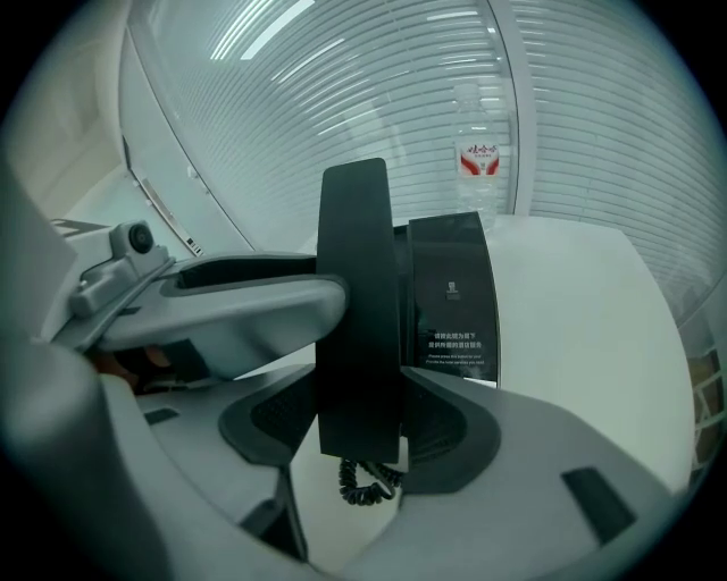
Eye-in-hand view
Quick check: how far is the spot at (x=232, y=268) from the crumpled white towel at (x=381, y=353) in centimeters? not visible
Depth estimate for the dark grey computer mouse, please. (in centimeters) not in this picture
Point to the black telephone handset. (x=357, y=305)
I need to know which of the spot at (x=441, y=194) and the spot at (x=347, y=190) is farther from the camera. spot at (x=441, y=194)
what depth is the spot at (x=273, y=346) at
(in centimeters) 6.3
